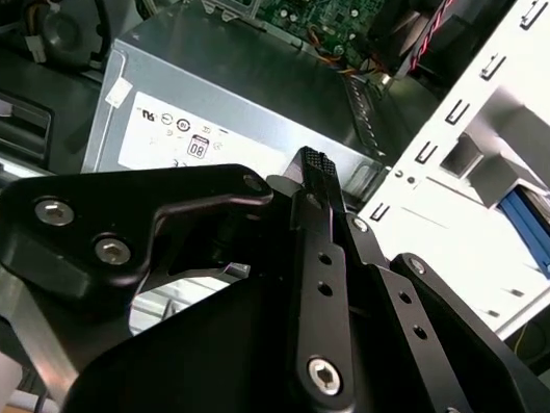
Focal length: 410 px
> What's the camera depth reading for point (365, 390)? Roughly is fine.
3 in.
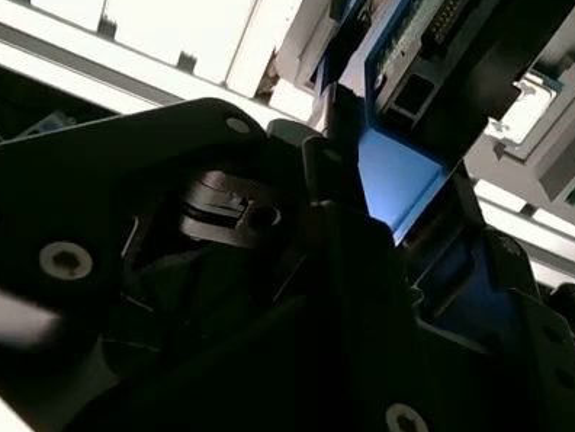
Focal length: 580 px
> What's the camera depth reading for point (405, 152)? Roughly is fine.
5 in.
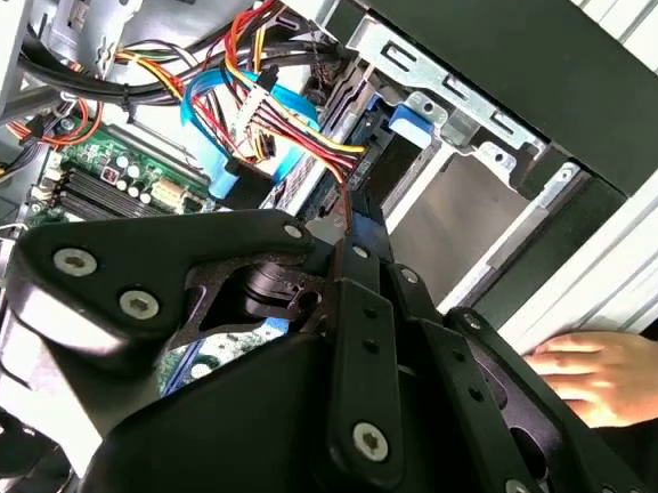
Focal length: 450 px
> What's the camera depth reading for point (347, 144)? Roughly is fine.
7 in.
